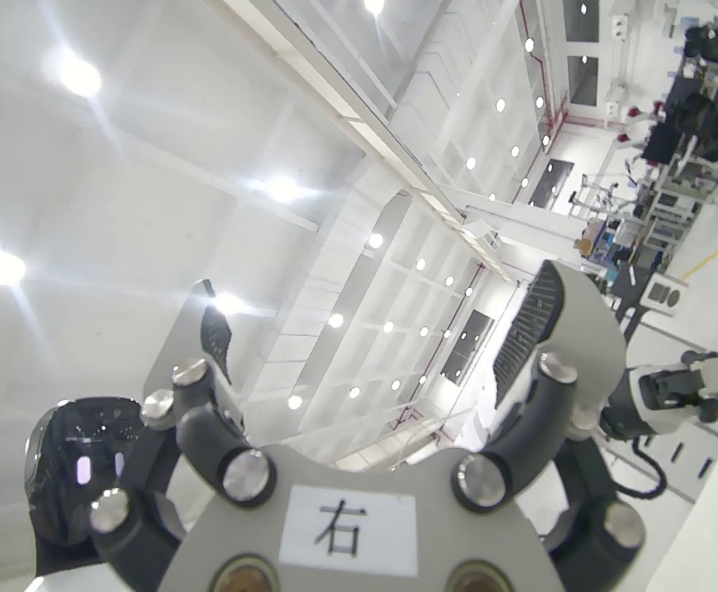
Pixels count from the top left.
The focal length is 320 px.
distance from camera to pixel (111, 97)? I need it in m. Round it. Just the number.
2.7
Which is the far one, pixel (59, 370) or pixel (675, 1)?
pixel (59, 370)
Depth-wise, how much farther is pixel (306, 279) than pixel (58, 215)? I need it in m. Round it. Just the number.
2.0
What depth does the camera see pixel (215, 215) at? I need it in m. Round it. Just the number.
3.8
